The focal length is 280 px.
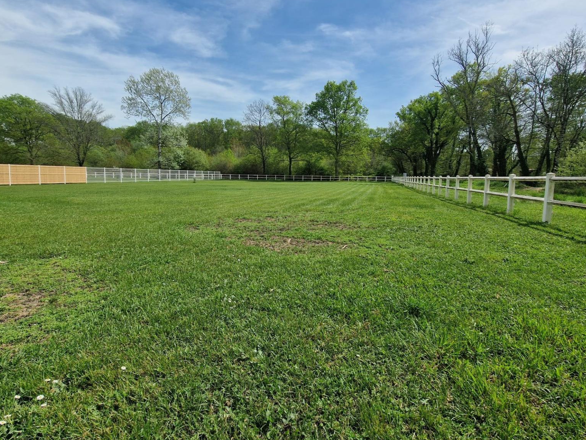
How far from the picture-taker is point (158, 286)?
302cm

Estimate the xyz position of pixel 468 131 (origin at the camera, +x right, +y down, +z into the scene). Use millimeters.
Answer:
(16359, -8374, 26038)

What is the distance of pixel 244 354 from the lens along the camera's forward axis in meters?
1.96

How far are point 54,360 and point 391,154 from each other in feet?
167

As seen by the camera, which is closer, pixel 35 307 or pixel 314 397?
pixel 314 397

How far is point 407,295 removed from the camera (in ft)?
9.10

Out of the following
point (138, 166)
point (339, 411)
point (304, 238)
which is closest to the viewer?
point (339, 411)

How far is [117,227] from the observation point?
234 inches

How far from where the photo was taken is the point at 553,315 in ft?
7.85

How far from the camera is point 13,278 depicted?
3247 millimetres

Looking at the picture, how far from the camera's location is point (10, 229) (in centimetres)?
561

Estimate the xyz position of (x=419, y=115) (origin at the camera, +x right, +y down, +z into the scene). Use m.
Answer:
(16.89, -14.21, 37.15)

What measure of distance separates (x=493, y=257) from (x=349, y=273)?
2.07 metres

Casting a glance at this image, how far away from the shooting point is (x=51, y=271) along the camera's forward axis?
3.48 metres

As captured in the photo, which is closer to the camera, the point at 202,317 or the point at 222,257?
the point at 202,317

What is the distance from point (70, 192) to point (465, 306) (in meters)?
18.8

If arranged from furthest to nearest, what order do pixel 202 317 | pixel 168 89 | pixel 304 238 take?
pixel 168 89 → pixel 304 238 → pixel 202 317

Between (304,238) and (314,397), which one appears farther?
(304,238)

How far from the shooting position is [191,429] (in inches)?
56.5

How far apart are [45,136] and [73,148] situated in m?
4.02

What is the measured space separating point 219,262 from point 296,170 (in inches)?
1813

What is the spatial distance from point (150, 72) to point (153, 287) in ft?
123

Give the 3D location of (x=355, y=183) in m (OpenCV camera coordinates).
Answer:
(7.93, -4.91, 36.01)
